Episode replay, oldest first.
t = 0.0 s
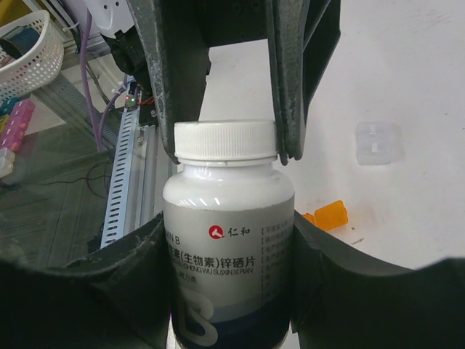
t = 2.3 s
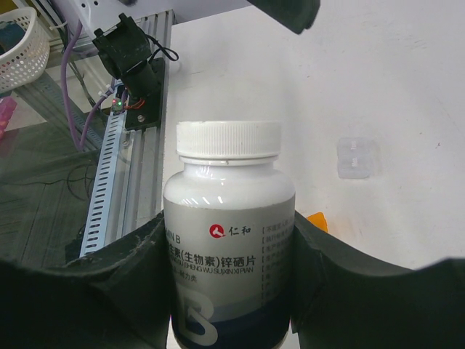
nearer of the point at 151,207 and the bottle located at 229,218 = the bottle located at 229,218
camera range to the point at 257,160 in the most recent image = 9.5 cm
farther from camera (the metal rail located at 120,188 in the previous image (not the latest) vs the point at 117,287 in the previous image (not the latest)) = the metal rail located at 120,188 in the previous image (not the latest)
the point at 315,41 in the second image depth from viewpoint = 56.1 cm
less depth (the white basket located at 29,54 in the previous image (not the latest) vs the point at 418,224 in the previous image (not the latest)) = the point at 418,224 in the previous image (not the latest)
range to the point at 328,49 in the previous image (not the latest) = 13.0 cm
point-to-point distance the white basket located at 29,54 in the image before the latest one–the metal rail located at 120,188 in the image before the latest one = 43.1 cm
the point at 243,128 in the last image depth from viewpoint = 9.1 cm
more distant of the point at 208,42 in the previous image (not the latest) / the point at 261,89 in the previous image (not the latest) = the point at 261,89 in the previous image (not the latest)
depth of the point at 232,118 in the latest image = 49.6 cm
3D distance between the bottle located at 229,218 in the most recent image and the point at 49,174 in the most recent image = 55.7 cm
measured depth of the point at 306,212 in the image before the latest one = 36.6 cm
